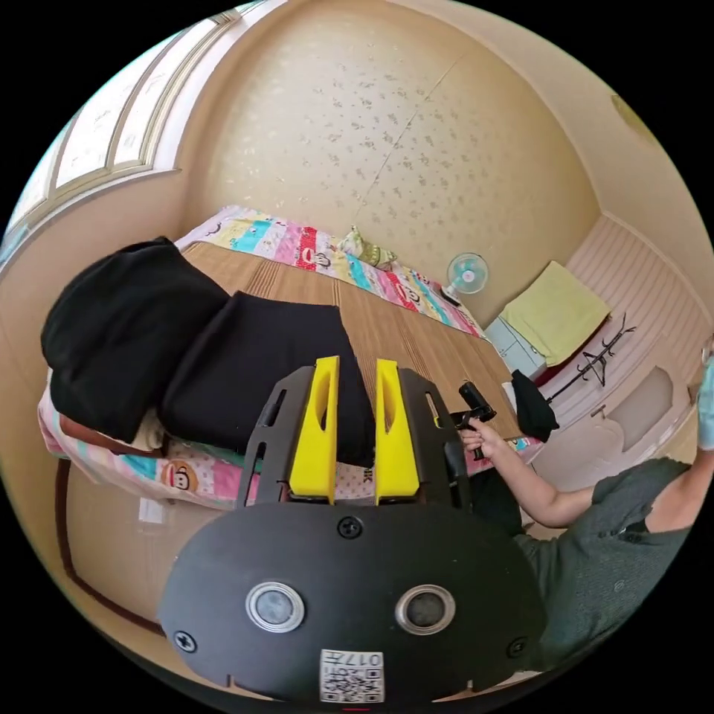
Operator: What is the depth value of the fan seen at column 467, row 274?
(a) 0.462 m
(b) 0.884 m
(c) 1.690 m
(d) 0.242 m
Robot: c
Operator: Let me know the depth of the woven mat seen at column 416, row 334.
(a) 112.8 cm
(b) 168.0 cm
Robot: a
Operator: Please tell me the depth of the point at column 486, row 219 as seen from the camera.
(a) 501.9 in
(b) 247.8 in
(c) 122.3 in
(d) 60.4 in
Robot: d
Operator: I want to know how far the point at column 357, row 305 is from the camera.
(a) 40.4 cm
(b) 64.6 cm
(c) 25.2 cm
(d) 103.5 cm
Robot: d
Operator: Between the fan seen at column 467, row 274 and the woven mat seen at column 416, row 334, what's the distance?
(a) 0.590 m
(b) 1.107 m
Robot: b
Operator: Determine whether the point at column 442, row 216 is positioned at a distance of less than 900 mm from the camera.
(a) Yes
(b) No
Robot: b
